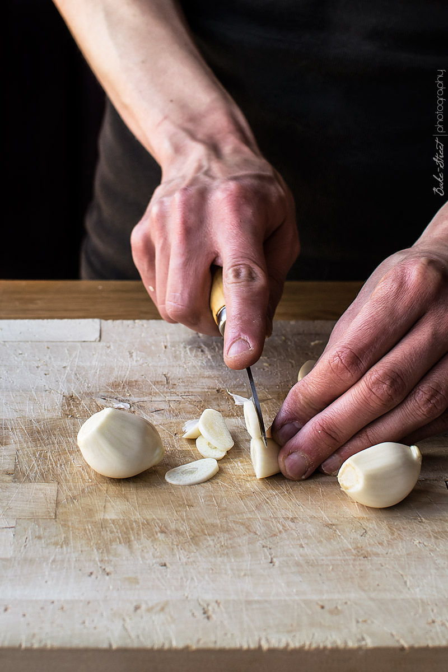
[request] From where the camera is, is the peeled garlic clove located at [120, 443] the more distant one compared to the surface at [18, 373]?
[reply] No.
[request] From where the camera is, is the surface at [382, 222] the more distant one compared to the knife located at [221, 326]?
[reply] Yes.
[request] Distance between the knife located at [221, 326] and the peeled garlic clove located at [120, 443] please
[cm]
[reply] They're about 7.3 centimetres apart.
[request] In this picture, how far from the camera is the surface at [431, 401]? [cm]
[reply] About 40.6 centimetres from the camera.
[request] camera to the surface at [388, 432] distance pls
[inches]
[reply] Around 16.0 inches.
